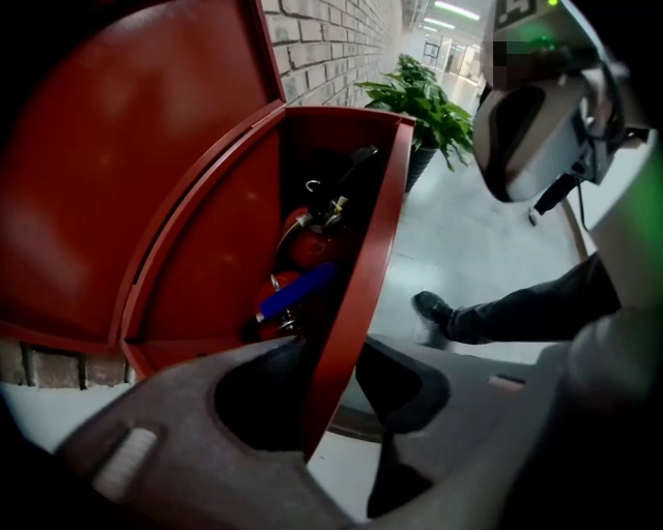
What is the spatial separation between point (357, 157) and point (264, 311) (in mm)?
215

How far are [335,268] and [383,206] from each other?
0.093 meters

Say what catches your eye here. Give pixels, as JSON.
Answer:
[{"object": "potted plant", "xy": [425, 105]}]

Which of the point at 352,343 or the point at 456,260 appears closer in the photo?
the point at 352,343

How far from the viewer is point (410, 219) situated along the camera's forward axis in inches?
31.52

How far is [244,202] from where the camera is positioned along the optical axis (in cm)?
18.7

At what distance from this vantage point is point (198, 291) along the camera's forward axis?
155 millimetres

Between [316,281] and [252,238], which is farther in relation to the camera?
[252,238]

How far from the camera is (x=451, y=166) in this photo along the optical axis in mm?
522

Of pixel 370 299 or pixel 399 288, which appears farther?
pixel 399 288

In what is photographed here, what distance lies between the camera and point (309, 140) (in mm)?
200

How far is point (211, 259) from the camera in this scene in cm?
16.5

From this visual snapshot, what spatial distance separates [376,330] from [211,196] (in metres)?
0.680

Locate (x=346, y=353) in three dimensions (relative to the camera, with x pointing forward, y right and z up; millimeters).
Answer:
(78, 8, -51)

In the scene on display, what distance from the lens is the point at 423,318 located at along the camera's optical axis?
2.048ft

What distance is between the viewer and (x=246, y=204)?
191 millimetres

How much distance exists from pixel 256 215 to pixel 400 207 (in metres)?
0.205

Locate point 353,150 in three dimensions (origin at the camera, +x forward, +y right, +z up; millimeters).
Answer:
(193, 32, 155)
